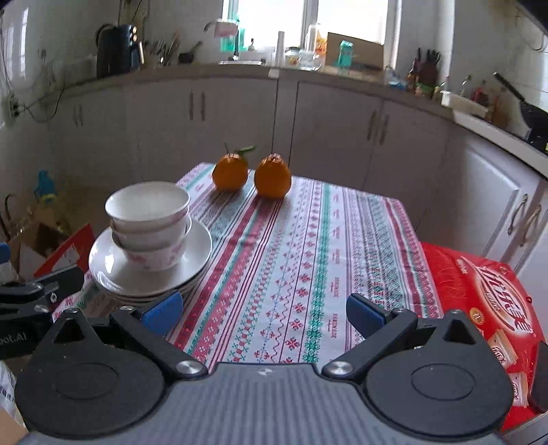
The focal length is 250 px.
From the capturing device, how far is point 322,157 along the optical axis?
1.129 m

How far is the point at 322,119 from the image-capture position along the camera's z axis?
102.4 centimetres

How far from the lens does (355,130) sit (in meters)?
1.024

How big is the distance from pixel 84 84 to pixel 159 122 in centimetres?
61.2

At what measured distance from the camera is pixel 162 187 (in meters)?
0.338

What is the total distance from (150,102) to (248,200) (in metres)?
0.963

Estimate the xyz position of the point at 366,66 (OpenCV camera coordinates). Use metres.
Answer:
(0.579, -0.971, 1.145)

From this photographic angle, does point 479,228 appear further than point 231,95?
No

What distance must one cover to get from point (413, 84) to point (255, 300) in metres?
1.514

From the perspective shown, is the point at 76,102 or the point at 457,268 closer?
the point at 457,268

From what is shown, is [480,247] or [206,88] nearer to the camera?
[480,247]

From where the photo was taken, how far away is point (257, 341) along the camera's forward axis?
0.281 metres

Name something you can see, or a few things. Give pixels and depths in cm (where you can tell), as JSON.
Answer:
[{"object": "striped tablecloth", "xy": [308, 260], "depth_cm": 40.5}, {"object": "red bag", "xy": [486, 308]}]

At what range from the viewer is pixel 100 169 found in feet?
4.430

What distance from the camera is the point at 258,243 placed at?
428mm

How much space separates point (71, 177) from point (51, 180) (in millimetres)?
242

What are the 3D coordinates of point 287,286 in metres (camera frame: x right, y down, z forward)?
(0.032, 0.073, 0.359)

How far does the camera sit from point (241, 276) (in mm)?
365
